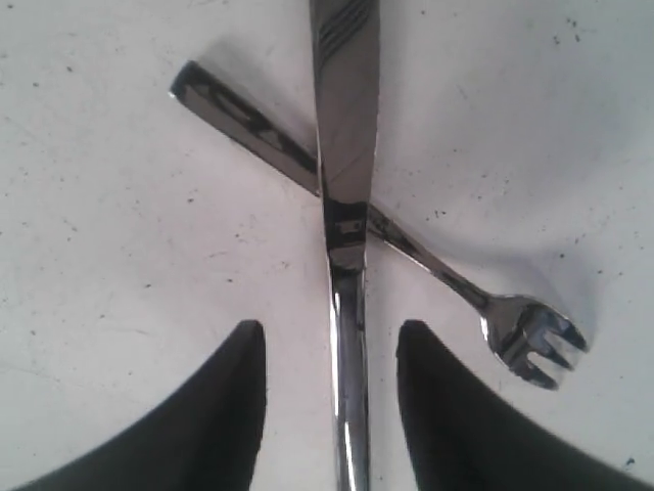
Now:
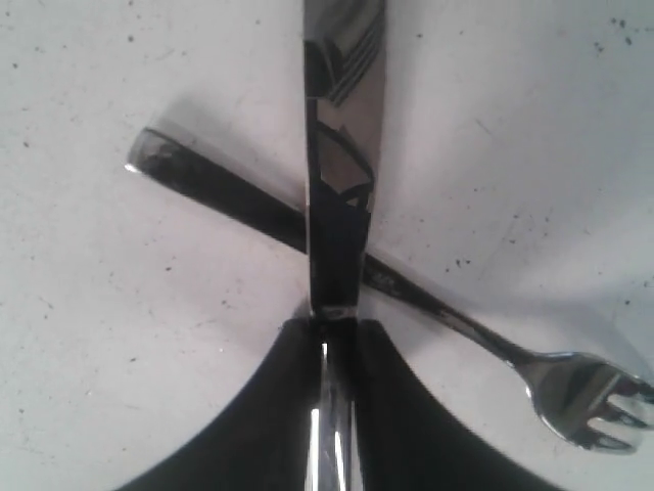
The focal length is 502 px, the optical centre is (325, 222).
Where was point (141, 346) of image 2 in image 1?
[156, 272]
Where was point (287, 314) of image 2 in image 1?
[291, 252]
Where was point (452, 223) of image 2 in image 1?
[434, 177]
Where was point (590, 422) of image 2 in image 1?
[528, 356]
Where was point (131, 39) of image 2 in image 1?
out of view
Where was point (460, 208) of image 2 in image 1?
[441, 164]
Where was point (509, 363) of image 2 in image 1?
[469, 303]
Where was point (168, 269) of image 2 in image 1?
[190, 200]
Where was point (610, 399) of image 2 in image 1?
[544, 336]
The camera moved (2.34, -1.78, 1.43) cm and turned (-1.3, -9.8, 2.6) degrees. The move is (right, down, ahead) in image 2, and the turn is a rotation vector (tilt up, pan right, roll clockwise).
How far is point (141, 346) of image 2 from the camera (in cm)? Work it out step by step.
Match in image 1: (156, 272)
Lens distortion: small
Corrected for the turn = (156, 272) rotated by (1.3, 9.8, -2.6) degrees = (250, 264)
Parallax in x = 250 − 141 = 109 px
Pixels from centre = 250 − 325 = -75 px
Depth = (focal length × move right − pixels from centre × move ahead) ÷ parallax = (502 × 2.34 − (-75) × 1.43) ÷ 109 = (1174.68 − (-107.25)) ÷ 109 = 1281.93 ÷ 109 = 11.8 cm
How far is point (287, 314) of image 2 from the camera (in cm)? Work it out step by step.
Match in image 1: (291, 252)
Lens distortion: small
Corrected for the turn = (291, 252) rotated by (1.3, 9.8, -2.6) degrees = (378, 240)
Parallax in x = 378 − 287 = 91 px
Pixels from centre = 378 − 325 = 53 px
Depth = (focal length × move right − pixels from centre × move ahead) ÷ parallax = (502 × 2.34 − 53 × 1.43) ÷ 91 = (1174.68 − 75.79) ÷ 91 = 1098.89 ÷ 91 = 12.1 cm
